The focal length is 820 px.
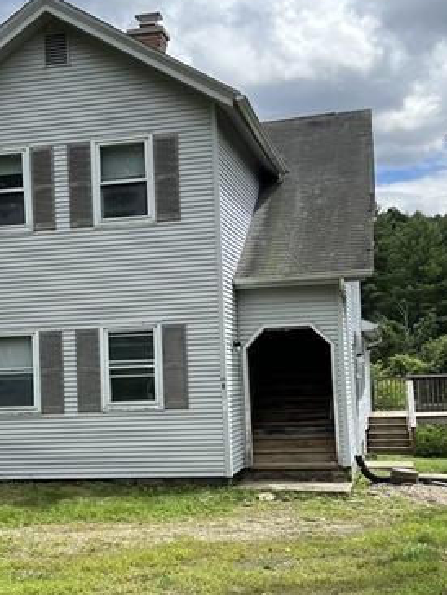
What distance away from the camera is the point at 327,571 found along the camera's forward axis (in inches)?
273

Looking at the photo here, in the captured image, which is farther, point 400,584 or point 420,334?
point 420,334

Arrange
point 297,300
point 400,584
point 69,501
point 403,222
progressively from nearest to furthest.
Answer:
point 400,584
point 69,501
point 297,300
point 403,222

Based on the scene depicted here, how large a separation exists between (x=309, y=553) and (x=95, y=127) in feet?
25.6

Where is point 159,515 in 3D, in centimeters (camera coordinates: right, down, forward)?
(-81, 275, 1012)

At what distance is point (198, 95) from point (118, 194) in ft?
6.25

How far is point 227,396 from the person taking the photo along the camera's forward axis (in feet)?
40.4

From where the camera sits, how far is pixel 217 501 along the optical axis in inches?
433

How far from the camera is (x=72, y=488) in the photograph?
1212 centimetres

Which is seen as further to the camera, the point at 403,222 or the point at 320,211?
the point at 403,222

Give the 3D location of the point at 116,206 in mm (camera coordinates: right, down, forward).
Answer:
(-1671, -1405, 12821)

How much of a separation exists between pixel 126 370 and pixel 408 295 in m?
39.0

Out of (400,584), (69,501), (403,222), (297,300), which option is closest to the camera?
(400,584)

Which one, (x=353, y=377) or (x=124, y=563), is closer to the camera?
(x=124, y=563)

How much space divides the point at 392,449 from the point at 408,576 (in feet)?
38.8

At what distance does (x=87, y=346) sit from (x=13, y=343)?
129 cm

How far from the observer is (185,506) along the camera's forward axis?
10.7 metres

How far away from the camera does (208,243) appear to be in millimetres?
12456

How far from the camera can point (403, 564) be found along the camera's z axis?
7.08 m

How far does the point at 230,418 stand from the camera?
40.7 feet

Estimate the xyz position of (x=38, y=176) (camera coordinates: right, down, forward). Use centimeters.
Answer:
(-293, -189, 1296)

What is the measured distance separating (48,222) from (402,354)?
2924 centimetres

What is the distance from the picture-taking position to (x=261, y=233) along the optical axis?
14.4 meters
